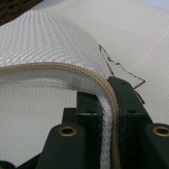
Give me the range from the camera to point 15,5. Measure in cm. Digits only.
30.8
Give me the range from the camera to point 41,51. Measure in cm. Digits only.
10.7
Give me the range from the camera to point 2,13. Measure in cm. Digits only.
29.6
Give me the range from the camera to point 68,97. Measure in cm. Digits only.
21.7
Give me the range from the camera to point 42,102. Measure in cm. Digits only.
21.4
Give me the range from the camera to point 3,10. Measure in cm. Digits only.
29.6
